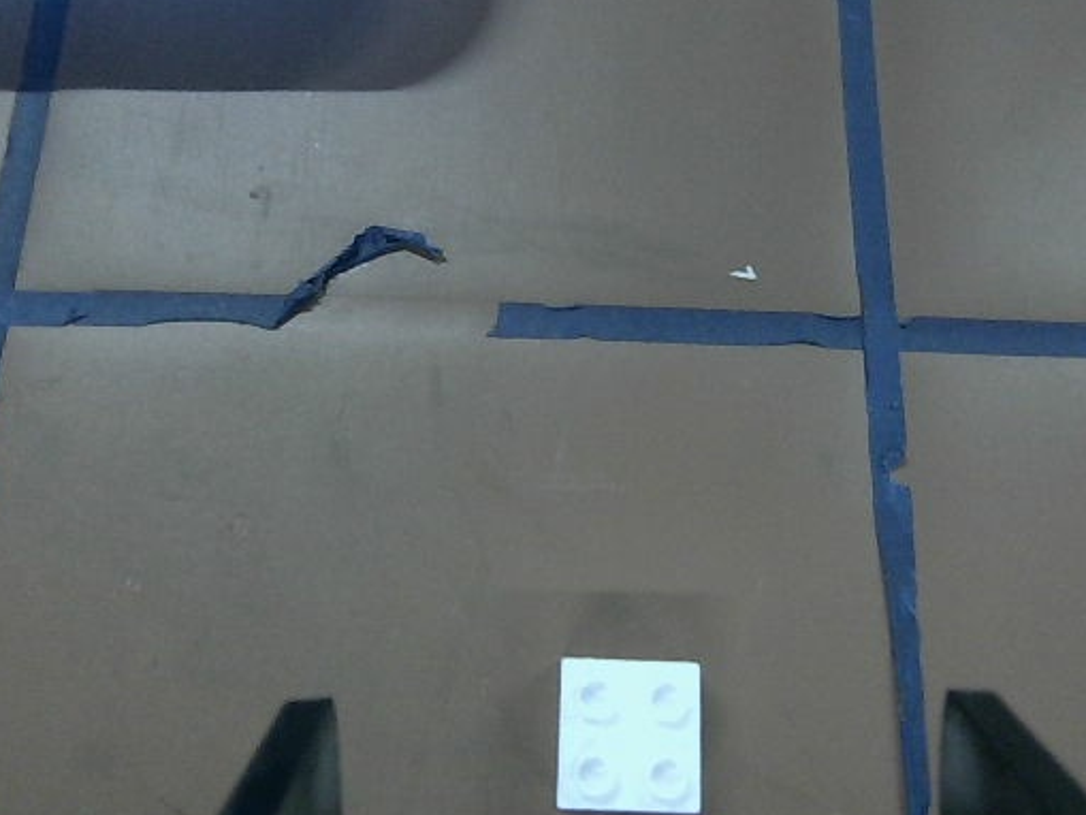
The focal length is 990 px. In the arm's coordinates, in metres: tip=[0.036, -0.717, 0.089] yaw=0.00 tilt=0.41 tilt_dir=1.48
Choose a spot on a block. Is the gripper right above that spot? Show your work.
Block: pixel (630, 713)
Spot straight below the gripper: (608, 715)
Offset right in the image ≈ 0.005 m
Offset up in the image ≈ 0.000 m
Image right, in the arm's axes = (cos(yaw), sin(yaw)) = (cos(0.00), sin(0.00)) = (1.000, 0.000)
Image up, in the arm's axes = (-sin(yaw), cos(yaw)) = (0.000, 1.000)
Move = offset right × image right + offset up × image up = 0.005 × (1.000, 0.000) + 0.000 × (0.000, 1.000) = (0.005, 0.000) m
Goal = tip + move = (0.036, -0.717) + (0.005, 0.000) = (0.041, -0.717) m
Distance to move = √(0.005² + 0.000²) = 0.005 m
Lined up (within 0.02 m)? 0.005 < 0.02, so yes
